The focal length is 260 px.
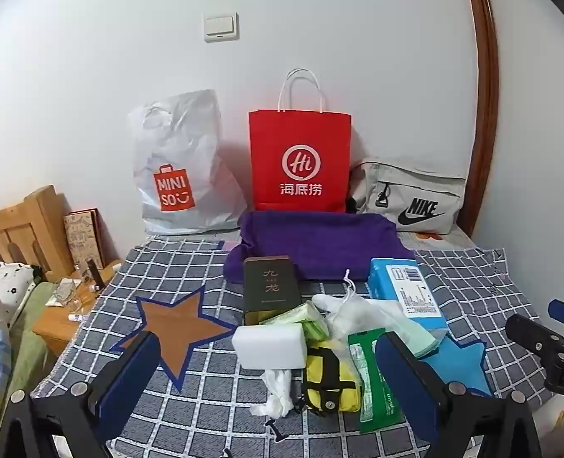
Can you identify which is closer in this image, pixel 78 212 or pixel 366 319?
pixel 366 319

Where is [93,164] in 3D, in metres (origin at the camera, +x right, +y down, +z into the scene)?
(-0.597, -0.228, 0.646)

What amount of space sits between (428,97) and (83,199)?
1.154 m

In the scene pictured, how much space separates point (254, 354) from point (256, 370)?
0.131ft

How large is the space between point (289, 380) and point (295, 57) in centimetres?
69.1

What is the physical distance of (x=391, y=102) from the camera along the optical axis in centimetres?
61.6

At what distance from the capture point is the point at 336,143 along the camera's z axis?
1.810 feet

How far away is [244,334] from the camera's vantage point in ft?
0.902

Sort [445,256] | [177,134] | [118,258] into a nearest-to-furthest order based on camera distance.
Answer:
[177,134] < [445,256] < [118,258]

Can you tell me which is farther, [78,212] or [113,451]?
[78,212]

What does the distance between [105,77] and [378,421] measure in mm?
972

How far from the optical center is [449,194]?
0.595 meters

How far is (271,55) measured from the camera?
0.555 m

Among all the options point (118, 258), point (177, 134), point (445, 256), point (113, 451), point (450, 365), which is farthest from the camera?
point (118, 258)

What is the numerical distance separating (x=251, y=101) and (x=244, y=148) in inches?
5.22

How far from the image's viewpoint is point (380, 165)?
0.593 metres

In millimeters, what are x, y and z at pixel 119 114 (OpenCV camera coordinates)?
(-463, -352, 588)

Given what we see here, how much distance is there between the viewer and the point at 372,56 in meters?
0.554

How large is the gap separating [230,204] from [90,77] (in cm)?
62.3

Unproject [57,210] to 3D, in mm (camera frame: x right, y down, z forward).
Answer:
(-787, -96, 654)

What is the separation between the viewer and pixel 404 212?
598 mm

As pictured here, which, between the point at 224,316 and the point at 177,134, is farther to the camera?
the point at 177,134

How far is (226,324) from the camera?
0.352 m
